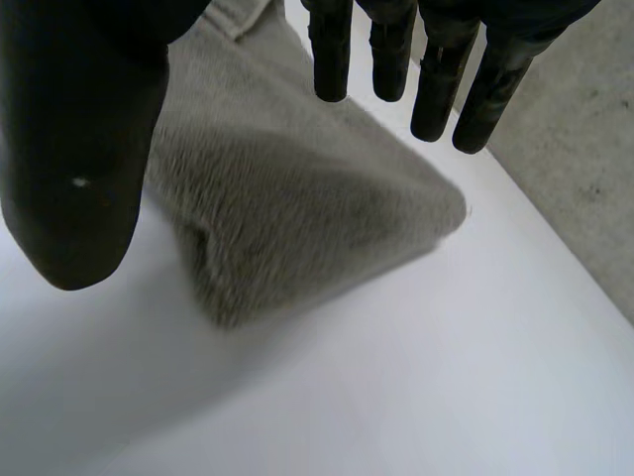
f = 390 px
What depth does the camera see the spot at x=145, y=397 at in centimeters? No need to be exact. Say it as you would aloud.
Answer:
Twenty-five centimetres
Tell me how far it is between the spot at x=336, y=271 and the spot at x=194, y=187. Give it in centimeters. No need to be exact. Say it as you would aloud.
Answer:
Fourteen centimetres
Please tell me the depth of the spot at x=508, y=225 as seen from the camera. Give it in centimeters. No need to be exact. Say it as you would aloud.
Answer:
Fifty-three centimetres
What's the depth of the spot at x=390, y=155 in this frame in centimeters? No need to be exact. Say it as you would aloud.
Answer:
Forty-seven centimetres
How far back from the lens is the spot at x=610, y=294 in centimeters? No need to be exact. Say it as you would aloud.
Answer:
Fifty-six centimetres
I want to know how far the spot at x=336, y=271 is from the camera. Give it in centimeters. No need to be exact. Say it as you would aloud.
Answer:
Thirty-five centimetres
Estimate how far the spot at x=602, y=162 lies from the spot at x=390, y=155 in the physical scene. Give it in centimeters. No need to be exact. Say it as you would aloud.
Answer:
Thirty-two centimetres
